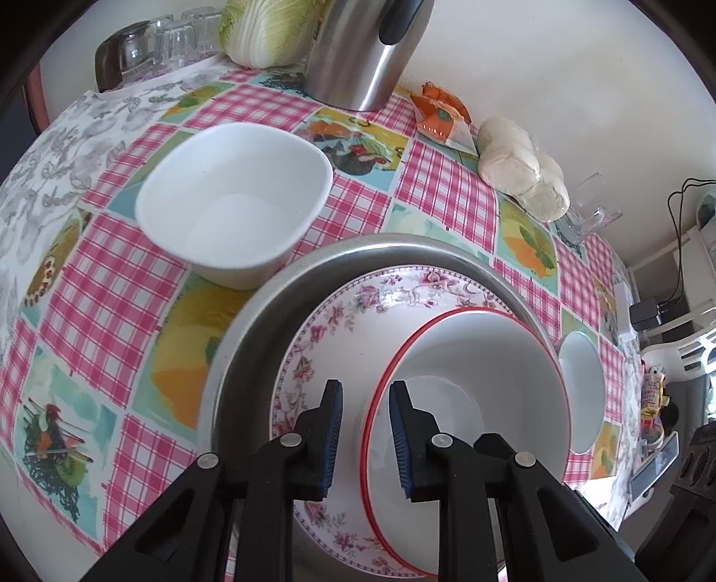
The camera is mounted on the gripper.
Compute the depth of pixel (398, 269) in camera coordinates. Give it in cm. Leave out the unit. 15.1
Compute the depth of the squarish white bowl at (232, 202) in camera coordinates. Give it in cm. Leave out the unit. 18.7
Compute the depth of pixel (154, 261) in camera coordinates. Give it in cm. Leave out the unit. 15.6
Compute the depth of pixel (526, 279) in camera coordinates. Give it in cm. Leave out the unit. 27.2
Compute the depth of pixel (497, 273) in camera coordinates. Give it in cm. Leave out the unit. 17.4
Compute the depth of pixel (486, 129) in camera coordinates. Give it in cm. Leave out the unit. 29.0
